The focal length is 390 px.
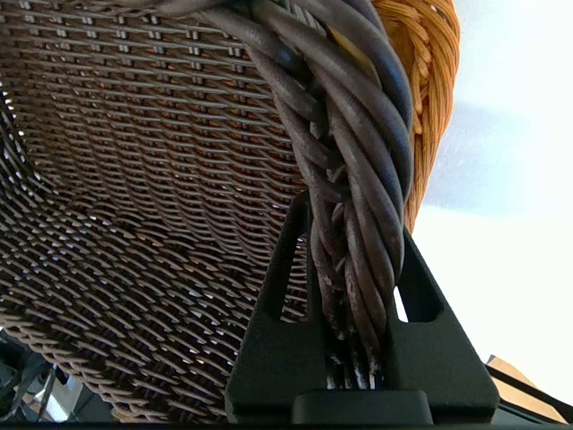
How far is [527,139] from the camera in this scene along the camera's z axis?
26.7cm

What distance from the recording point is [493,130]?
27.5cm

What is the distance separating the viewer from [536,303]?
12.58 inches

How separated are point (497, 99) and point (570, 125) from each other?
50 mm

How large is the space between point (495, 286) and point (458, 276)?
0.101 feet

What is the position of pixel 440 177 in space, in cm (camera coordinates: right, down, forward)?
(12.6, -3.0, 30.9)

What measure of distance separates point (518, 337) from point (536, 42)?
249 mm

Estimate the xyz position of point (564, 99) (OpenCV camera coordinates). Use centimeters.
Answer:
(18.4, -7.7, 24.7)

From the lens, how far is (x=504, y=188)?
290mm

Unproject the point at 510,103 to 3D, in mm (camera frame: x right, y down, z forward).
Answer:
(156, -78, 262)

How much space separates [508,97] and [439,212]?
0.105 meters

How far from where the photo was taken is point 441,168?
30.5 centimetres

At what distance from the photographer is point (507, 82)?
0.257m

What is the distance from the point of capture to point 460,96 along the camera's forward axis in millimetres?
274

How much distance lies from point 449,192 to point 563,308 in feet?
0.452

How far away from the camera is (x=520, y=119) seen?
0.264 metres

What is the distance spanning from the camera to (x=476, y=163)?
0.955 ft

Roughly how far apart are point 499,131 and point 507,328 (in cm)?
18.5
